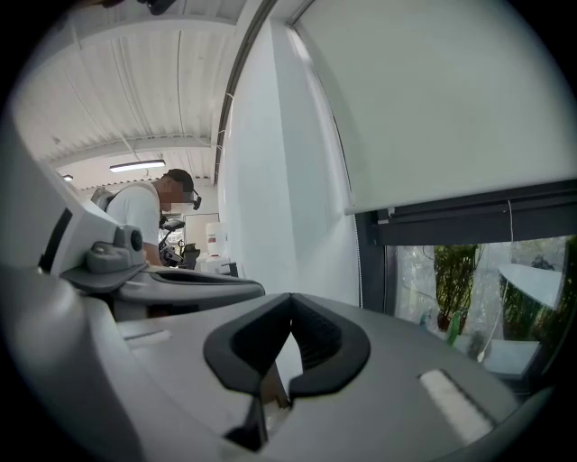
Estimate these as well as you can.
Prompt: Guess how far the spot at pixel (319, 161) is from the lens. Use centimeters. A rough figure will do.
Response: 33 centimeters.

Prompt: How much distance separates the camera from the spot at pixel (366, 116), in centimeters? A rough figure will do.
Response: 28 centimeters.

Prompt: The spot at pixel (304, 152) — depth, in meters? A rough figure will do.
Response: 0.31 meters.

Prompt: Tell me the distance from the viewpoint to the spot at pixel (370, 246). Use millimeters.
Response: 374 millimeters.

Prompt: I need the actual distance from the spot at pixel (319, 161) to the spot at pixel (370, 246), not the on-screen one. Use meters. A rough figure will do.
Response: 0.29 meters.

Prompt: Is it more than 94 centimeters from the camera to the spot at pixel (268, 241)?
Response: No.

